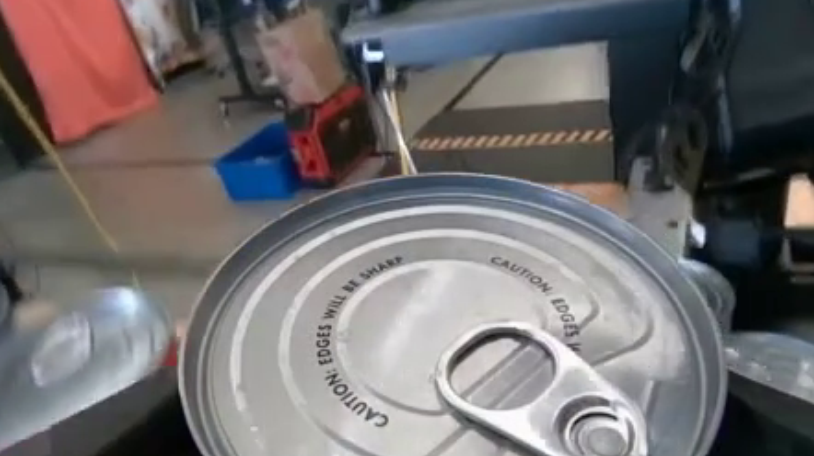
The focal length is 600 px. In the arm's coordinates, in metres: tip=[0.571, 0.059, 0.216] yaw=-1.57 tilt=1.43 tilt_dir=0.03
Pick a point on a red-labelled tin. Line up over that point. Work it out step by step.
Red-labelled tin: at (452, 372)
Going straight down, the gripper lands at: (443, 379)
Gap right in the picture ≈ 0.002 m
Gap up in the picture ≈ -0.011 m
Picture right, in the arm's axes = (cos(yaw), sin(yaw)) = (cos(-1.57), sin(-1.57)) = (0.001, -1.000)
Picture up, in the arm's axes = (-sin(yaw), cos(yaw)) = (1.000, 0.001)
Move = gap right × picture right + gap up × picture up = 0.002 × (0.001, -1.000) + (-0.011) × (1.000, 0.001) = (-0.011, -0.002) m
New position = tip + move = (0.571, 0.059) + (-0.011, -0.002) = (0.560, 0.057) m
Distance to move = √((-0.011)² + (-0.002)²) = 0.011 m
Lined up before moving (within 0.02 m)? 0.011 < 0.02, so yes
